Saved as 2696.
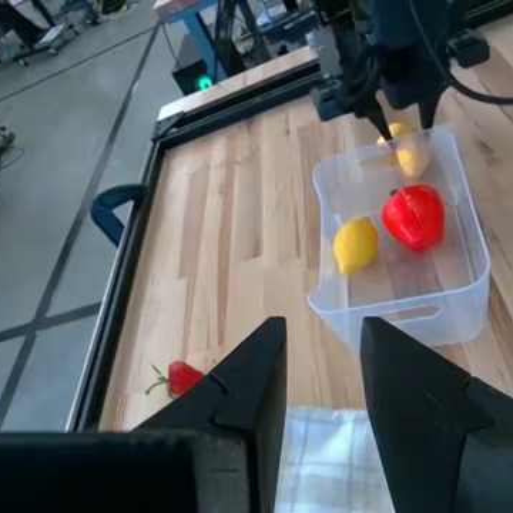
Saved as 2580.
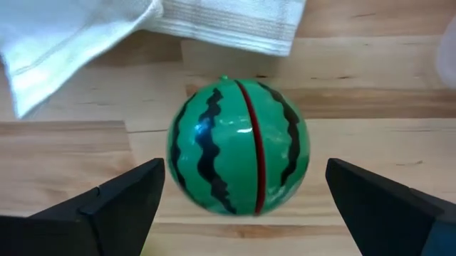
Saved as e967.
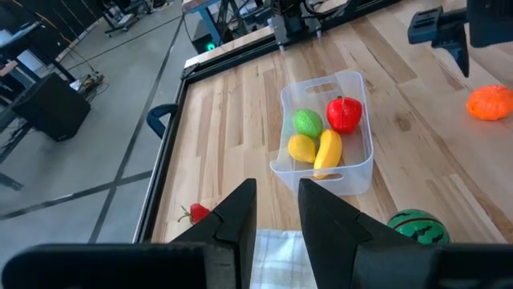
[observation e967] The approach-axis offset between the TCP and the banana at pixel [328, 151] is 27 centimeters.
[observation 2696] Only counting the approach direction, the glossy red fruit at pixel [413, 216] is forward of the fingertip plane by 33 centimeters.
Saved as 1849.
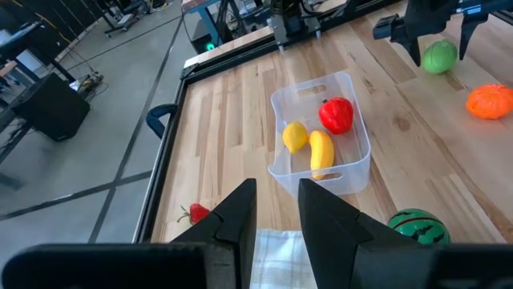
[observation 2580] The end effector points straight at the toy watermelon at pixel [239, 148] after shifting 1 centimeter left and 2 centimeters up.
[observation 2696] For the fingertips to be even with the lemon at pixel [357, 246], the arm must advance 35 centimeters.
